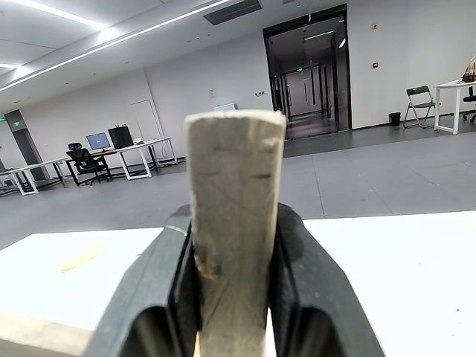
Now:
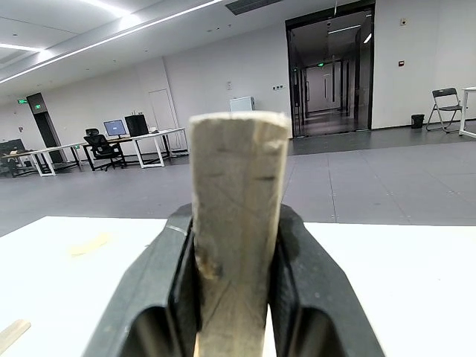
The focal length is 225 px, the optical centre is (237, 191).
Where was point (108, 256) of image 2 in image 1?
[100, 268]
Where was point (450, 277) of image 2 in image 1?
[430, 259]
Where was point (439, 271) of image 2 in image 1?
[419, 255]
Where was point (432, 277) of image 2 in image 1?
[413, 261]
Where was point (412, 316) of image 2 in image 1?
[397, 298]
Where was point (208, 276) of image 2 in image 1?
moved
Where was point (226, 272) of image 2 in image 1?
moved
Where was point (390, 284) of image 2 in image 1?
[375, 271]
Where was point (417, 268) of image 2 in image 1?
[399, 254]
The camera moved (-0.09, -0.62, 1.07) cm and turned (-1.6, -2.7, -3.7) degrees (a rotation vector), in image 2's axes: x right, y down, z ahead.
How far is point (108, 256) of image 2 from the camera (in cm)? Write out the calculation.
Match in image 1: (100, 268)
Lens distortion: small
Without the rotation = (100, 268) rotated by (1.6, 2.7, 3.7) degrees = (111, 251)
Shift in y = 251 - 256 = -5 px, too small to triangulate
Depth ≈ 40.8 cm
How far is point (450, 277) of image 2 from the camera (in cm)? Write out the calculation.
Match in image 1: (430, 259)
Lens distortion: small
Without the rotation = (430, 259) rotated by (1.6, 2.7, 3.7) degrees = (442, 268)
Shift in y = 268 - 277 = -9 px, too small to triangulate
Depth ≈ 25.3 cm
